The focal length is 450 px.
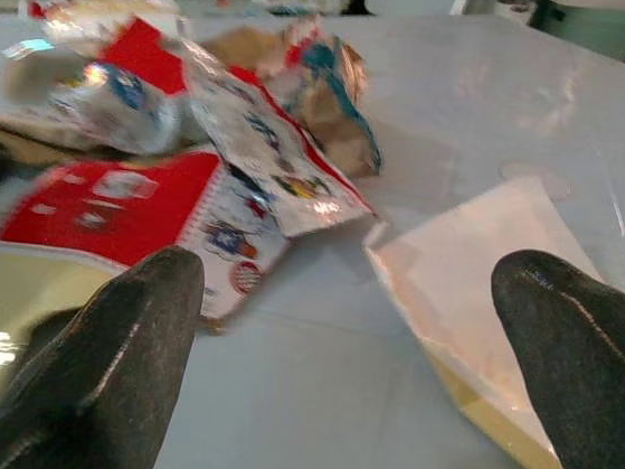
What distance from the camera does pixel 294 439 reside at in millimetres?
150

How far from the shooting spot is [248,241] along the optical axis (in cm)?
19.7

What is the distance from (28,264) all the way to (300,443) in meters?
0.125

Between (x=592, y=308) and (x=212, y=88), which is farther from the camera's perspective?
(x=212, y=88)

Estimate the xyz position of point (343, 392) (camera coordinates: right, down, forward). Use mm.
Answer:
(11, 58, 166)

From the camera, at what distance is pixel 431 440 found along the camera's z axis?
155 millimetres

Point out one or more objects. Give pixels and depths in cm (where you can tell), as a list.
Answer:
- cream packet (484,282)
- red carton (114,214): 19.3 cm

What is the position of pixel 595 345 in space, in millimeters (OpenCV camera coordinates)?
(43, 17, 69)

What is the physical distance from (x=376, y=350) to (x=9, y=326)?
134 millimetres

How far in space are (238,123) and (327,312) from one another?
104 millimetres

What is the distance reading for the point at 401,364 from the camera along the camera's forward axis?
0.586 feet

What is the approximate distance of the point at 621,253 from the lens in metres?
0.258

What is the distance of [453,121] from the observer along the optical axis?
37.7cm

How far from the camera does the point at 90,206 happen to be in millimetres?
196

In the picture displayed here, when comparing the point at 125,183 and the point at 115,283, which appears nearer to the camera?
the point at 115,283

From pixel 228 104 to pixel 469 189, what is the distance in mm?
161

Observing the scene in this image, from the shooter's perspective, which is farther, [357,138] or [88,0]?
[88,0]

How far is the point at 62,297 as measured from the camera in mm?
163
